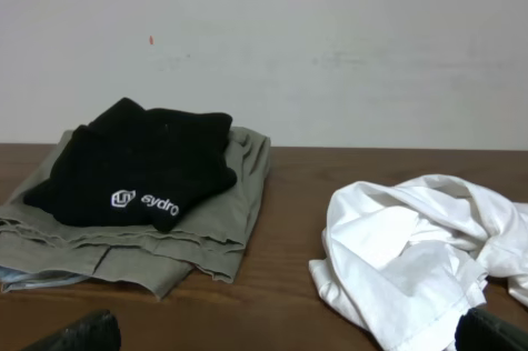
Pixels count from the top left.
[request] From the tips of the fingers, how far is it to the white fabric near <422, 234>?
[reply] 11.2 inches.
